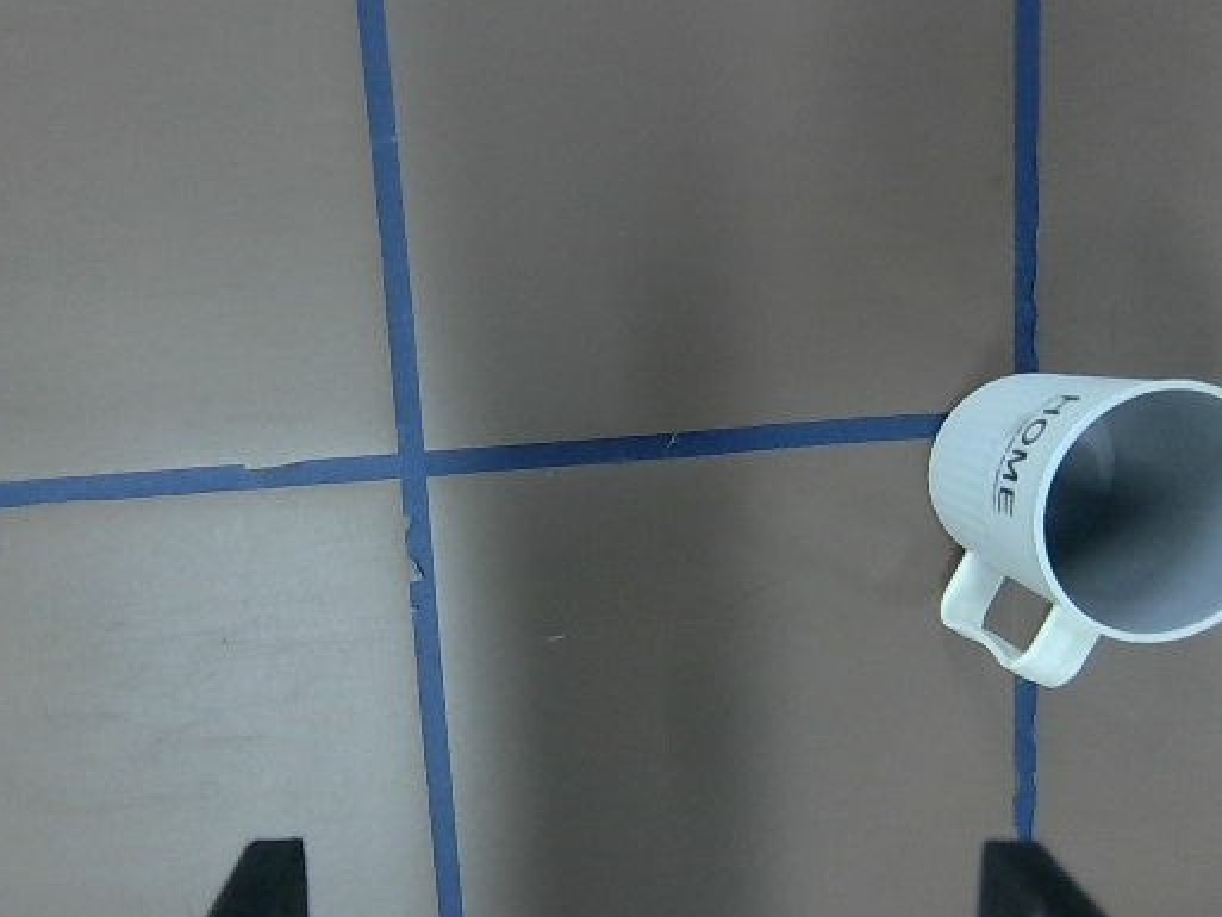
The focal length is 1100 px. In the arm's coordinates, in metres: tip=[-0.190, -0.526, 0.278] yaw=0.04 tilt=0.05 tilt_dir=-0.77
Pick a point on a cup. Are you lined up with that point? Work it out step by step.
Cup: pixel (1132, 501)
Where the gripper would land: (558, 521)
Gap right in the picture ~ 0.213 m
Gap up in the picture ~ 0.007 m
Picture right, in the arm's axes = (cos(yaw), sin(yaw)) = (cos(0.04), sin(0.04)) = (0.999, 0.040)
Picture up, in the arm's axes = (-sin(yaw), cos(yaw)) = (-0.040, 0.999)
Move = gap right * picture right + gap up * picture up = 0.213 * (0.999, 0.040) + 0.007 * (-0.040, 0.999) = (0.213, 0.016) m
Goal = tip + move = (-0.190, -0.526) + (0.213, 0.016) = (0.023, -0.510) m
Distance to move = sqrt(0.213**2 + 0.016**2) = 0.214 m
Lined up (within 0.02 m)? 0.214 >= 0.02, so no
